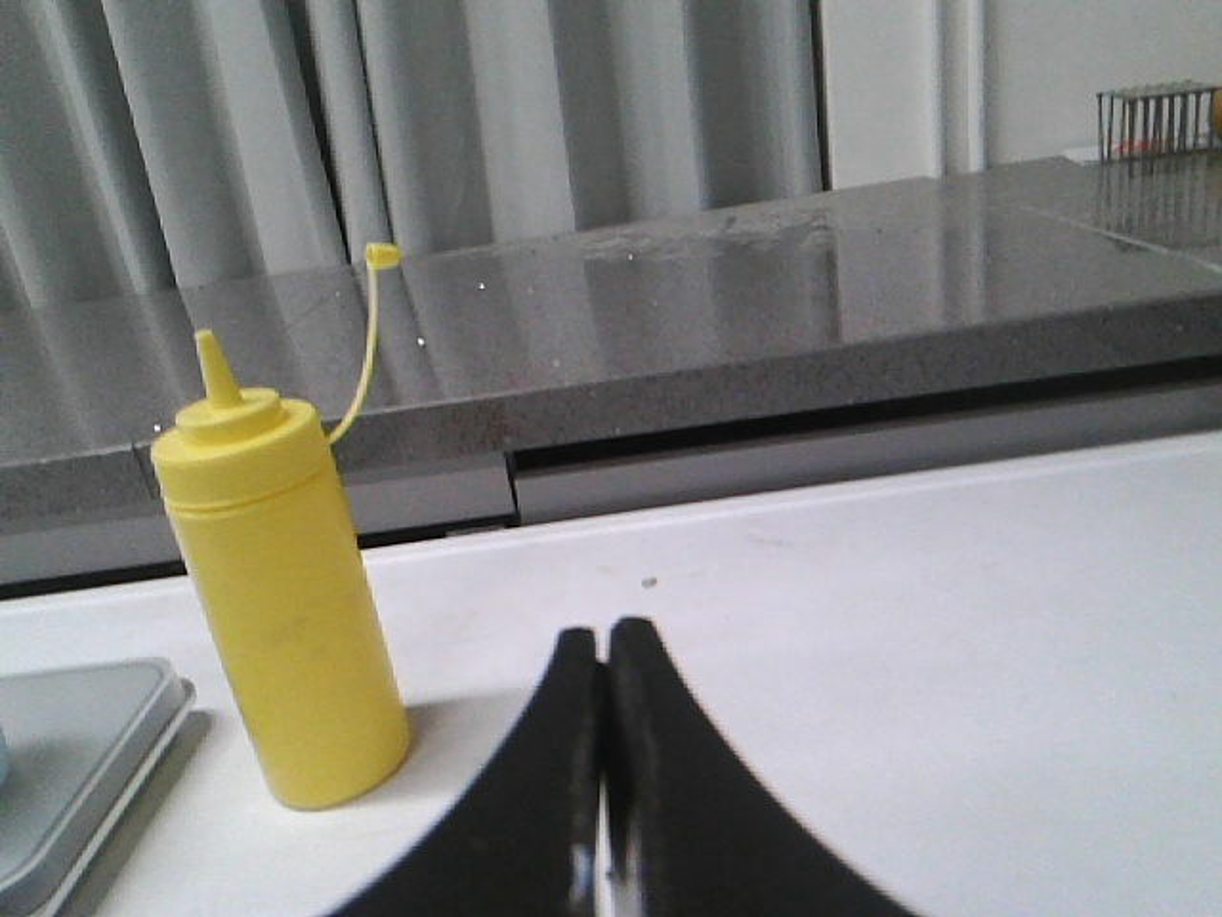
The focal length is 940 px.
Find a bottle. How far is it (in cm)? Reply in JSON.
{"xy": [252, 491], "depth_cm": 33.7}
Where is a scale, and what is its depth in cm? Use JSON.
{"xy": [90, 730], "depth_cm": 41.3}
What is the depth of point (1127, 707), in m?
0.38
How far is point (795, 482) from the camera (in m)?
0.62
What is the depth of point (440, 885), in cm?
6.4
